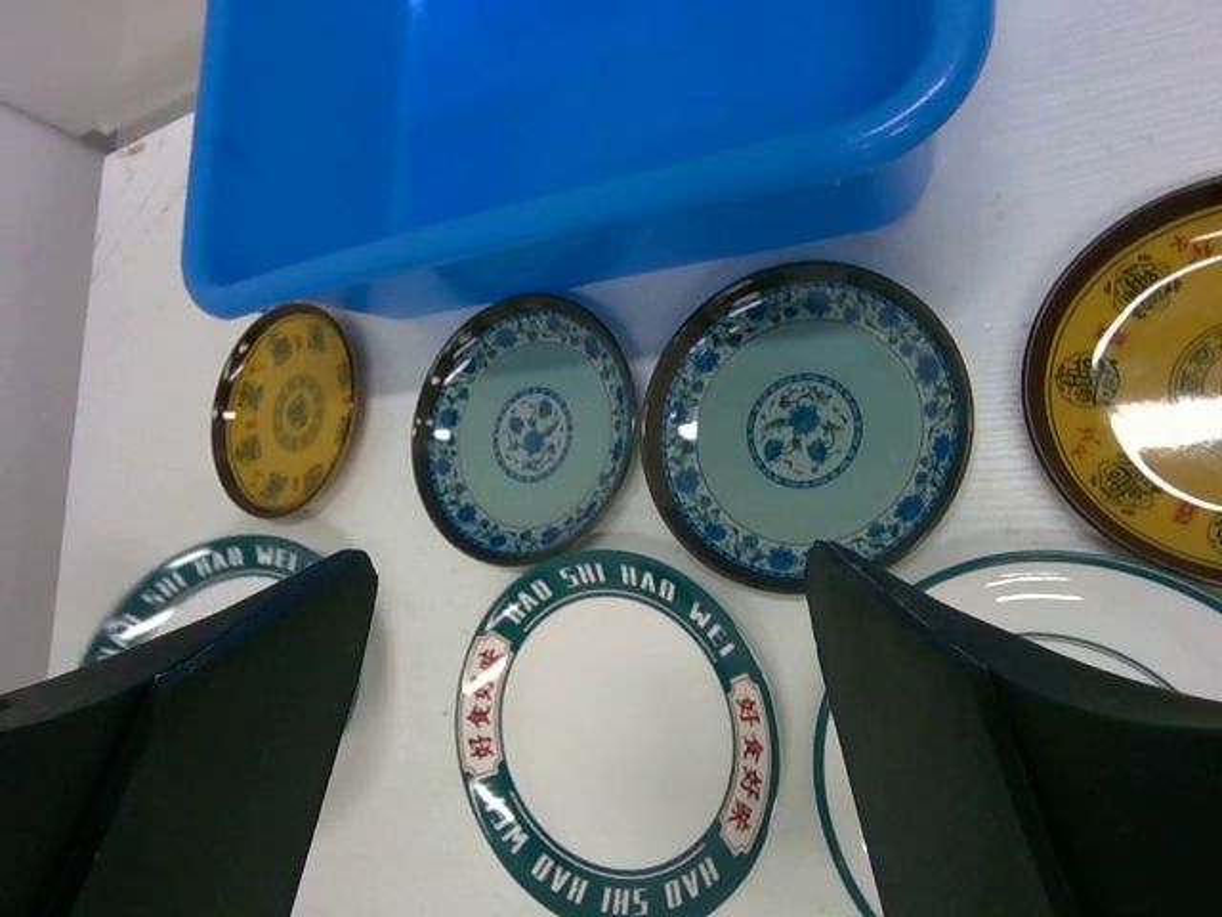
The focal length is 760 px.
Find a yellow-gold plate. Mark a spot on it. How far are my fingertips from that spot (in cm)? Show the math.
Where the fingertips would meet: at (588, 561), depth: about 14.9 cm
Yellow-gold plate: at (1121, 367), depth: about 29.0 cm
Ahead = object depth - fingertip depth = 29.0 - 14.9 = 14.1 cm
Right of the fingertips: about 20.2 cm
Down from the fingertips: about -5.7 cm
Distance = sqrt(ahead^2 + right^2 + down^2) = sqrt(14.1^2 + 20.2^2 + (-5.7)^2) = 25.3 cm
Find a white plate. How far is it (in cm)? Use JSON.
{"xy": [1127, 619], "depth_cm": 28.0}
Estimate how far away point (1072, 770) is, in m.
0.06
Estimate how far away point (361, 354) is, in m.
0.51
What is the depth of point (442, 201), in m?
0.48
